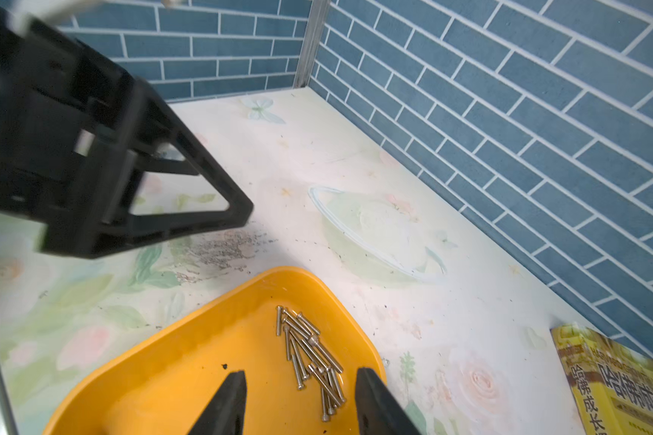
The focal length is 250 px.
How much do the fingers need to go left or right to get in line with the yellow tray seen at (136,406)? No need to be exact.
Left 14 cm
I'd like the distance from the camera to the yellow tray. No need to be exact.
About 23 cm
In the tool frame, what's the up-or-down component of the offset to the yellow tray from the tool axis? No need to be exact.
Down 14 cm
